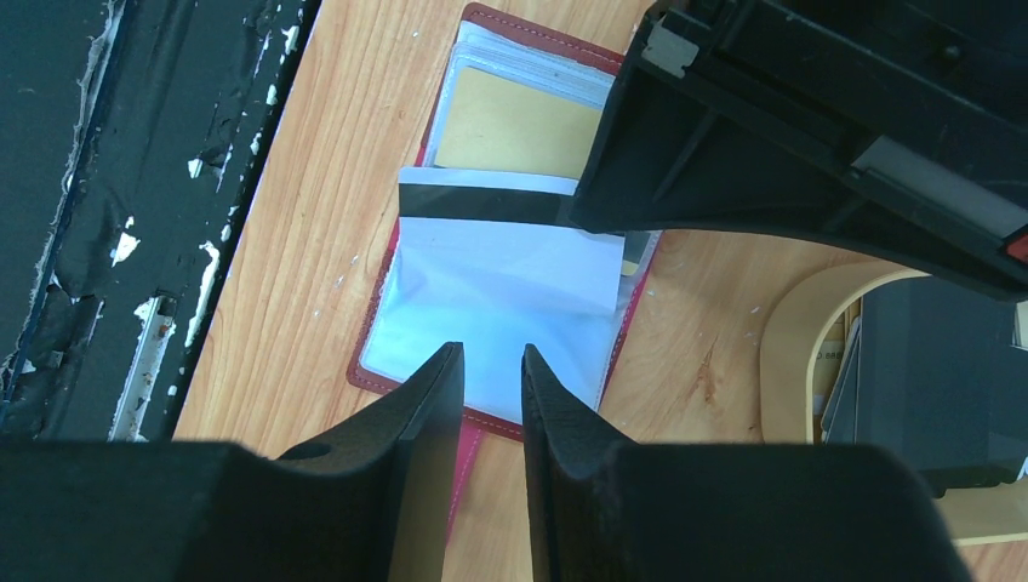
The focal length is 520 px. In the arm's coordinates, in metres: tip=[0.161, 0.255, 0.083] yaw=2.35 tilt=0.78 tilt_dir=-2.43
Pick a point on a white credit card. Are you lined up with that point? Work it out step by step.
White credit card: pixel (509, 260)
Where the gripper would land, going straight down: (484, 322)
Gap right in the picture ≈ 0.010 m
Gap up in the picture ≈ 0.026 m
Picture right, in the arm's axes = (cos(yaw), sin(yaw)) = (cos(2.35), sin(2.35)) = (-0.703, 0.711)
Picture up, in the arm's axes = (-sin(yaw), cos(yaw)) = (-0.711, -0.703)
Move = gap right * picture right + gap up * picture up = 0.010 * (-0.703, 0.711) + 0.026 * (-0.711, -0.703) = (-0.026, -0.011) m
Target = tip + move = (0.161, 0.255) + (-0.026, -0.011) = (0.135, 0.244) m
Distance to move = sqrt((-0.026)^2 + (-0.011)^2) = 0.028 m
Lined up (within 0.02 m)? 0.028 >= 0.02, so no
